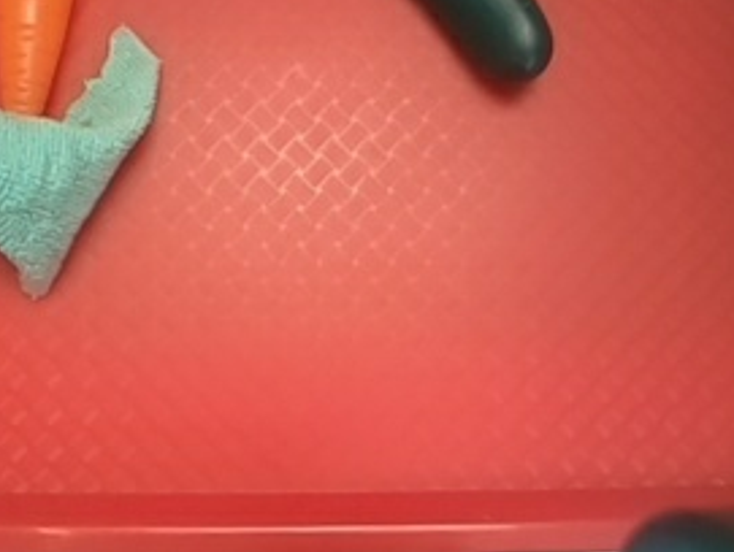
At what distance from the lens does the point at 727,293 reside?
30.5 centimetres

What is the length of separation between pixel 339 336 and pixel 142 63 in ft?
0.356

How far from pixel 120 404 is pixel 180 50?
4.63 inches

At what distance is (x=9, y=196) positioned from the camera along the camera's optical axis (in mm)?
246

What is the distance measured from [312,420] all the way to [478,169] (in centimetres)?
9.9

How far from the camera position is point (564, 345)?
29.7cm

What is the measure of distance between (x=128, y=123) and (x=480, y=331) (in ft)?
0.425

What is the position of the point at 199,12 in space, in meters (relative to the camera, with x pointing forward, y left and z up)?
(0.296, 0.055, 0.088)

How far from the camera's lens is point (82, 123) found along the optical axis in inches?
10.91

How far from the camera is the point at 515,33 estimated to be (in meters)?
0.286

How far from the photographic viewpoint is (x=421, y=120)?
30.0 cm

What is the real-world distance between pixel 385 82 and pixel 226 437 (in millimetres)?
127

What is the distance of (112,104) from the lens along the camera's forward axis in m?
0.280

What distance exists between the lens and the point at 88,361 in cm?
27.9

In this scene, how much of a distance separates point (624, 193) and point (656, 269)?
27 mm

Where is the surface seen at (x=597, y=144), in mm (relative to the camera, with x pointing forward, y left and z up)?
(306, -77, 44)

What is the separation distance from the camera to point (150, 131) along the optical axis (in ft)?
0.949

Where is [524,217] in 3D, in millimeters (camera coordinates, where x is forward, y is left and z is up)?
(300, -52, 19)
